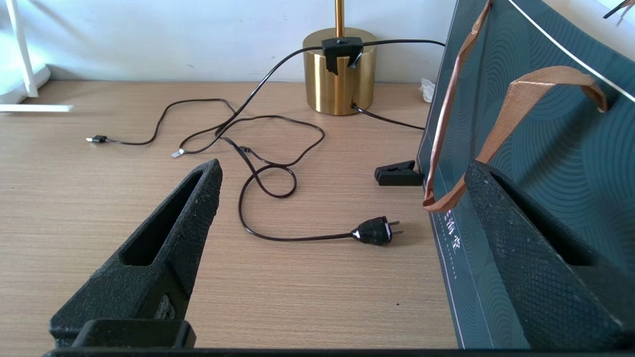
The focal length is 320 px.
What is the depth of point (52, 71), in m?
0.64
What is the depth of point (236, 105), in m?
0.58
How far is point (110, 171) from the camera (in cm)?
46.6
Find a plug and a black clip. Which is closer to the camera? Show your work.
Plug: at (373, 232), depth ≈ 36.6 cm
Black clip: at (393, 175), depth ≈ 43.0 cm
Comparison: 36.6 < 43.0
Closer: plug
